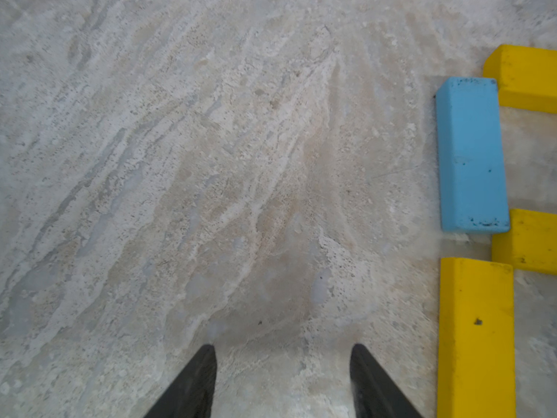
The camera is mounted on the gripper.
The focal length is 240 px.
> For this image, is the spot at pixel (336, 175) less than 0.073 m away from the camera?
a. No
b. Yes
a
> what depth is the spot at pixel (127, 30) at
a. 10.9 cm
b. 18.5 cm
b
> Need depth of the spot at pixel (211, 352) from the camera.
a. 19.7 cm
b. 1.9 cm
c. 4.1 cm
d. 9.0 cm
d
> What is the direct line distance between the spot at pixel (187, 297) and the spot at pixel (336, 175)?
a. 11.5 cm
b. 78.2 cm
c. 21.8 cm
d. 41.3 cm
a
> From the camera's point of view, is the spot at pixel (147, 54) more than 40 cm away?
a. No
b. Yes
a
